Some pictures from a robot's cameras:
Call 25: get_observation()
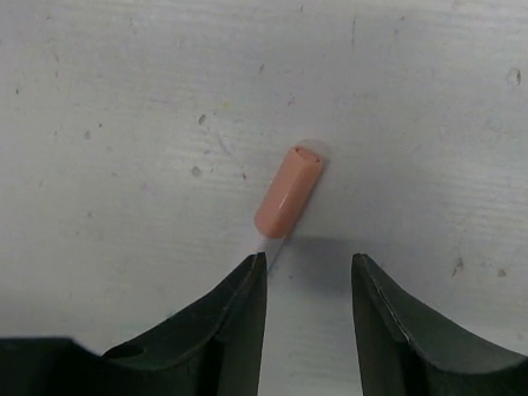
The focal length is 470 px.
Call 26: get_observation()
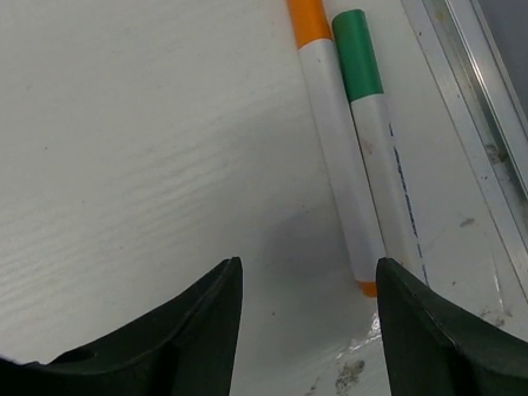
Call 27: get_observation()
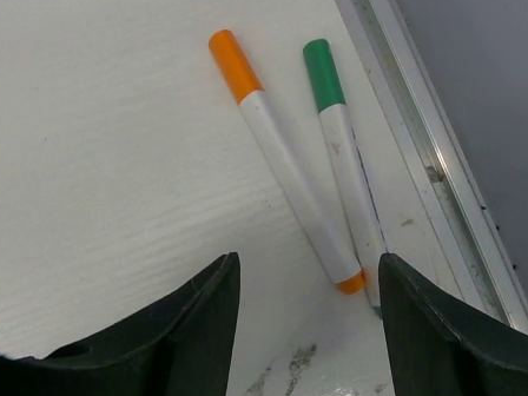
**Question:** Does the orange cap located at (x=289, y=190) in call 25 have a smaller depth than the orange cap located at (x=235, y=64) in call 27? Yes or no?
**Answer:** Yes.

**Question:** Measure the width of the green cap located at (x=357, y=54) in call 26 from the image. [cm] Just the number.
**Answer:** 1.2

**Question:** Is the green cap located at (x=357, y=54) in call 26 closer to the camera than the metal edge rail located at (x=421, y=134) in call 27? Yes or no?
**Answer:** Yes.

